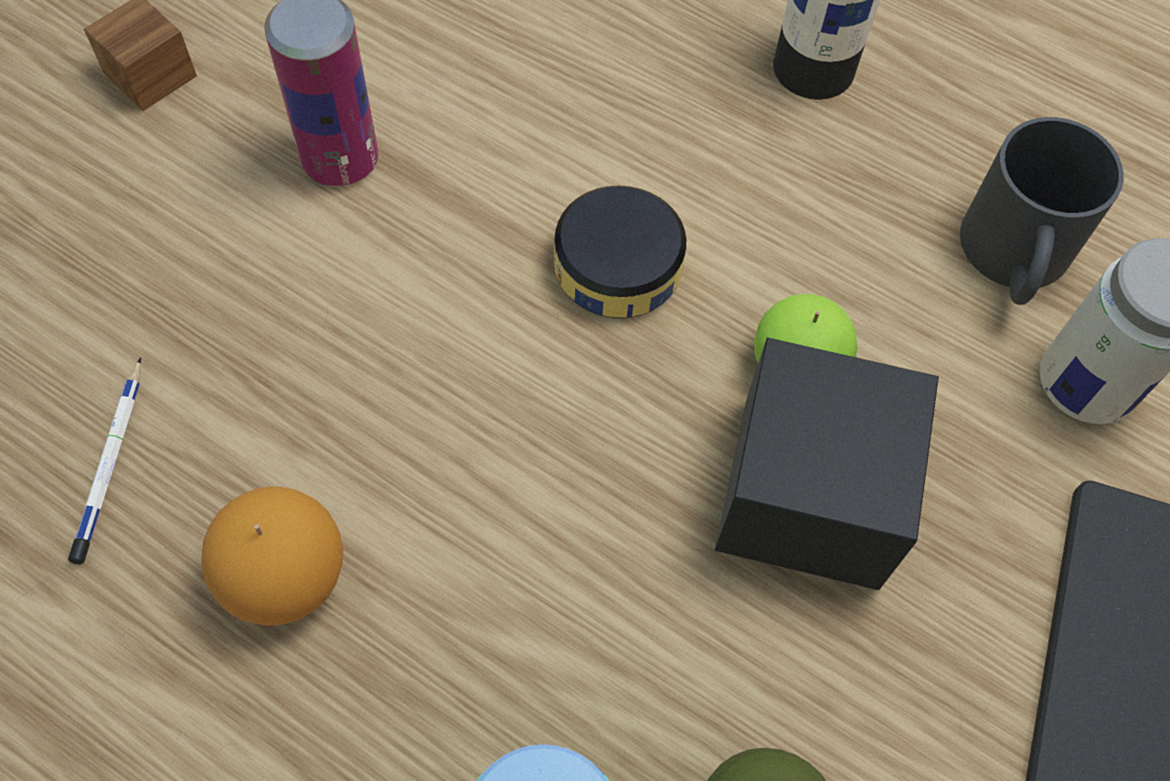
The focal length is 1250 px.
I need to know: is the box @ (x=829, y=465) over 150 cm from the camera? True or false? Answer: false
Quick one: depth of the mug @ (x=1053, y=181)? A rough figure will do. Answer: 84 cm
Which is further into the scene, the can @ (x=619, y=251) or the spot at (x=766, y=514)? Answer: the can @ (x=619, y=251)
I'm trying to figure out if the spot at (x=281, y=568) or the spot at (x=943, y=244) is closer to the camera. Which? Answer: the spot at (x=281, y=568)
